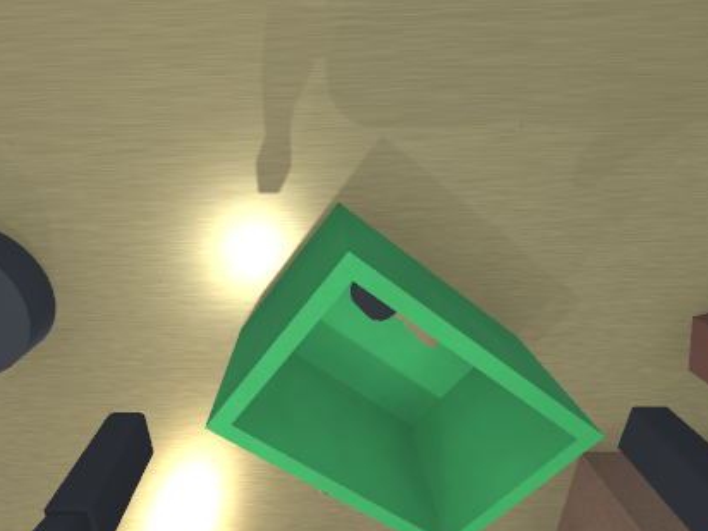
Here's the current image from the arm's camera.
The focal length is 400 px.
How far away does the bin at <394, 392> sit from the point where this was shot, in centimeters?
21.4 cm.
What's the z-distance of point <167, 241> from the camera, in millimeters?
178 mm.
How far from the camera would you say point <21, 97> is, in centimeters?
15.2 cm.
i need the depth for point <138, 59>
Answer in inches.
6.0 in.
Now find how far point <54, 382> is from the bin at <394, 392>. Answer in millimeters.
182 mm.
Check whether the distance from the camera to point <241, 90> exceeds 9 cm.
Yep.
